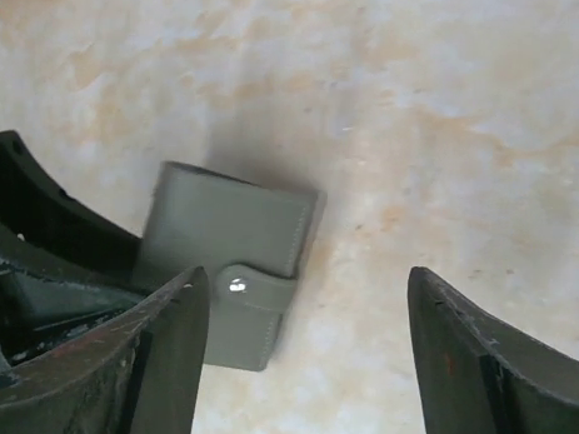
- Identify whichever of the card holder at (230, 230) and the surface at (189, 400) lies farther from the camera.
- The card holder at (230, 230).
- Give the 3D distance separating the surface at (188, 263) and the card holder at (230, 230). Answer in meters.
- 0.027 meters.
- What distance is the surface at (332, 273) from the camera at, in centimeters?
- 28.3 centimeters.
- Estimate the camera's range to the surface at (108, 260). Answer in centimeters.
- 28.5 centimeters.
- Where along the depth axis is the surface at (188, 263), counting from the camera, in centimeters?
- 27.4 centimeters.
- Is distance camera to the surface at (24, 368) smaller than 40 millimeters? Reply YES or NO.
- NO.
